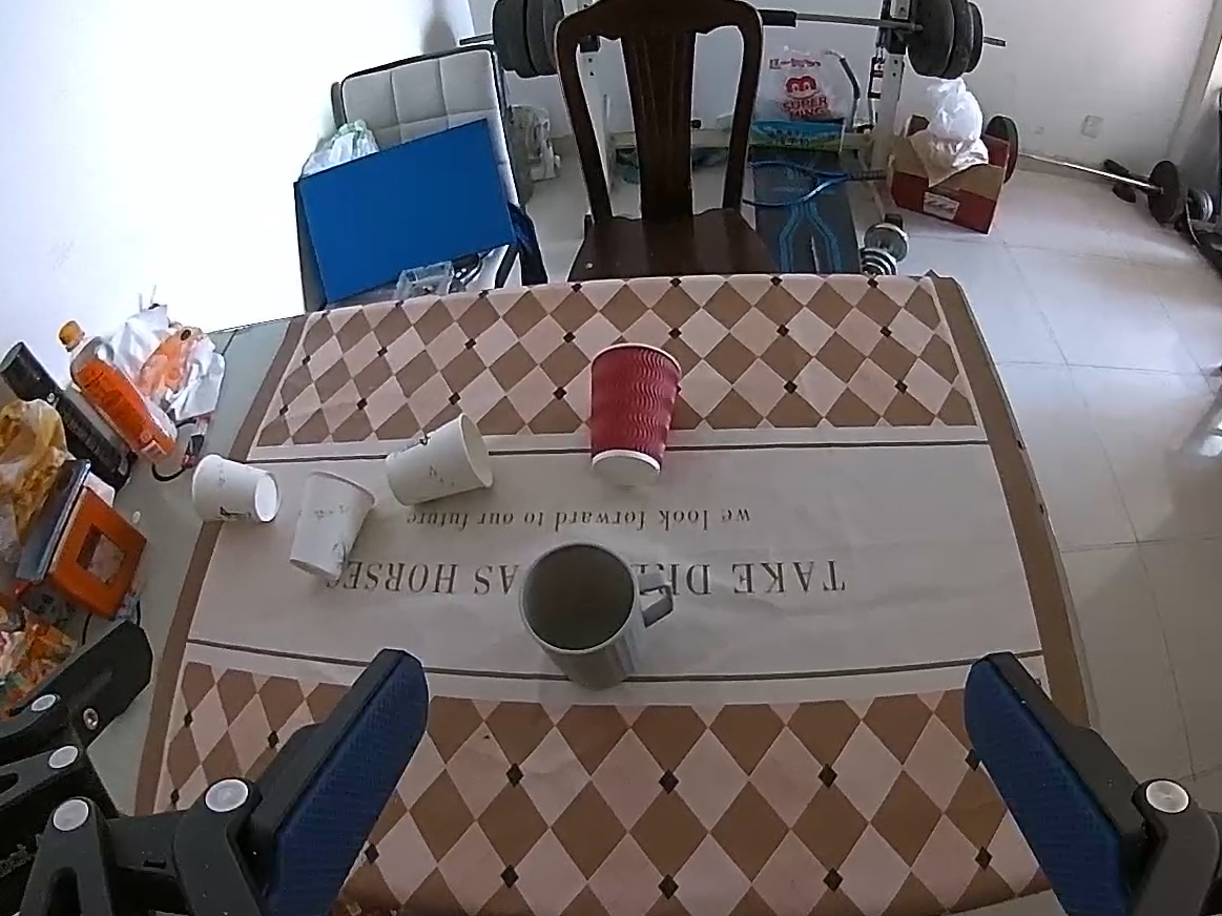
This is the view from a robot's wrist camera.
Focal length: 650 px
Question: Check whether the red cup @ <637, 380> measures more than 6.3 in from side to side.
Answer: No.

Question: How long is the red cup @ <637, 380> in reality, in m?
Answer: 0.134 m.

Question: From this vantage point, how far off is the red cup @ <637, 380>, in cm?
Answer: 59.8 cm.

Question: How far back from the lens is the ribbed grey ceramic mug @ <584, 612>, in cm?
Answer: 49.3 cm.

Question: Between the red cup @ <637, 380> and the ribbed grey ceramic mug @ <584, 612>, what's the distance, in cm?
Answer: 22.3 cm.

